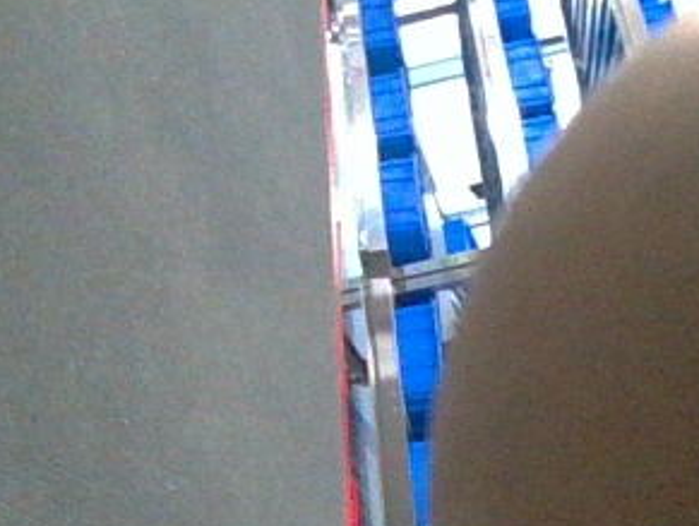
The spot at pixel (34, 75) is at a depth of 42.3 centimeters.
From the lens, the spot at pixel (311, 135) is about 89.0 centimeters away.
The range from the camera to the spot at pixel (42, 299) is 38.8 centimeters.
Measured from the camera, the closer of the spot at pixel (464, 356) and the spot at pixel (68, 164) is the spot at pixel (464, 356).
